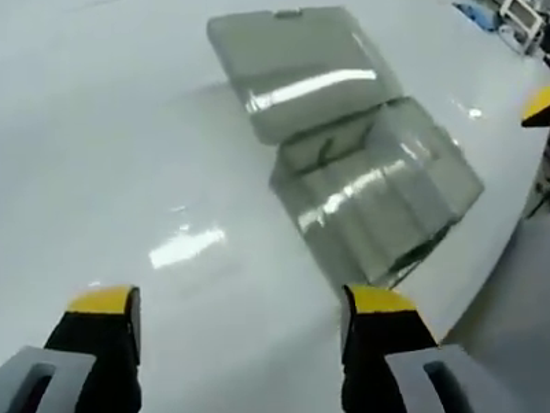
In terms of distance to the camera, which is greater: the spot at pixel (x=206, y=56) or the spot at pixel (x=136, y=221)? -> the spot at pixel (x=206, y=56)
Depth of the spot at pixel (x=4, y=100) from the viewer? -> 19.7 cm
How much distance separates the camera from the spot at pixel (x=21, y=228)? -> 16.0 cm
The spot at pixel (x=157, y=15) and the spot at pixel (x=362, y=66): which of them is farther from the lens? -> the spot at pixel (x=157, y=15)
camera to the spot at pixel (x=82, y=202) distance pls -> 18.4 cm
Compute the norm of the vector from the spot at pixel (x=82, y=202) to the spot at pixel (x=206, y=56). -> 20.1 cm
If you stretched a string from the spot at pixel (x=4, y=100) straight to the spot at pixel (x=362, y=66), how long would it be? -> 38.6 cm
